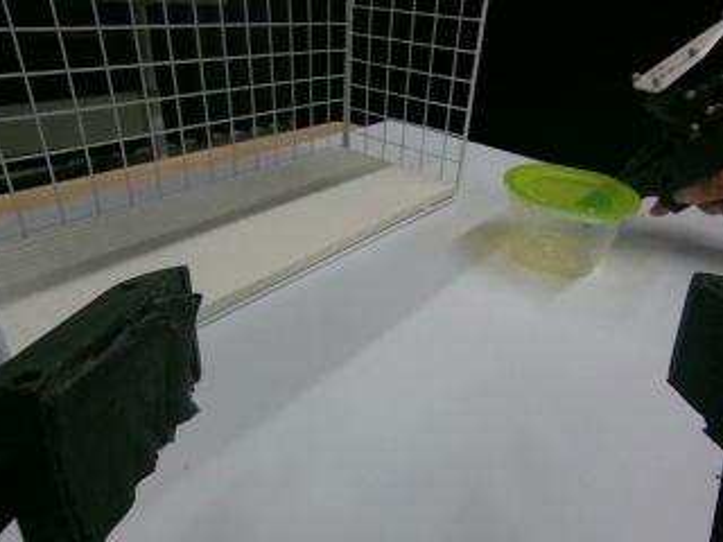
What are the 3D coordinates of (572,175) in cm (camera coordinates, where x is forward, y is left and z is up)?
(39.5, -17.4, 7.9)

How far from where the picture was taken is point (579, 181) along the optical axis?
1.277 feet

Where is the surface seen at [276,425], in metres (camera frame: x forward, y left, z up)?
(0.241, 0.041, -0.075)

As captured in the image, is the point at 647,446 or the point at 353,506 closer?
the point at 353,506

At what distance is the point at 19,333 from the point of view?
266 millimetres

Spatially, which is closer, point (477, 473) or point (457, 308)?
point (477, 473)

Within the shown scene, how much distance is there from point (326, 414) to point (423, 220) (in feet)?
0.815

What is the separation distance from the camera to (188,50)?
0.550 meters

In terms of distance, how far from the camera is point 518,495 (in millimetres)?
213

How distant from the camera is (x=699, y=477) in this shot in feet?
0.734

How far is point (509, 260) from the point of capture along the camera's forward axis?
0.398 meters

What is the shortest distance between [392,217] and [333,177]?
97 mm

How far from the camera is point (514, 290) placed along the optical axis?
0.360m

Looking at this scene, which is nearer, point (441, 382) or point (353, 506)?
point (353, 506)

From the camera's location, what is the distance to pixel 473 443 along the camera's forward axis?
0.776 ft

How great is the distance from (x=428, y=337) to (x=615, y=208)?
176 mm

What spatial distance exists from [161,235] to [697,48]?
16.49 inches
